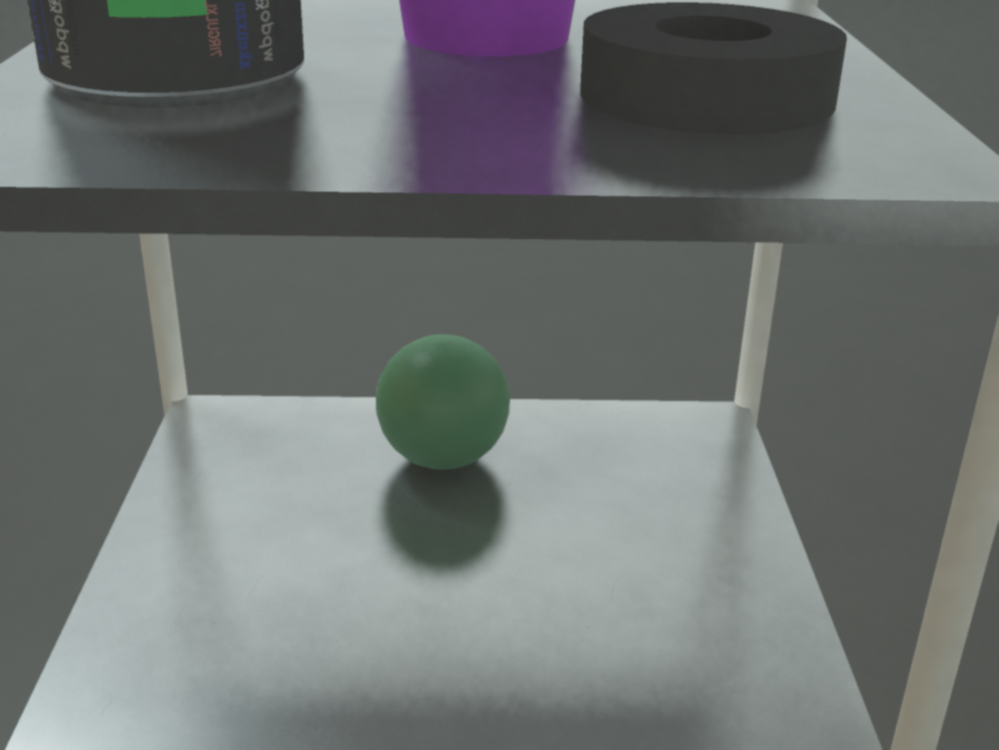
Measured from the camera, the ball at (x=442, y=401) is 463 mm away.
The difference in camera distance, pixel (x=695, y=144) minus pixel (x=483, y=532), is -168 mm.
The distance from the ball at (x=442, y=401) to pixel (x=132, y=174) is 217 mm.
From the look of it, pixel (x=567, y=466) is 502 mm from the camera.
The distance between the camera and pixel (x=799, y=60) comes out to 293 mm.
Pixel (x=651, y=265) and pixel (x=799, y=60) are 908 mm apart.
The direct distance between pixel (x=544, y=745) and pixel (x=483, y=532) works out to 112 mm.
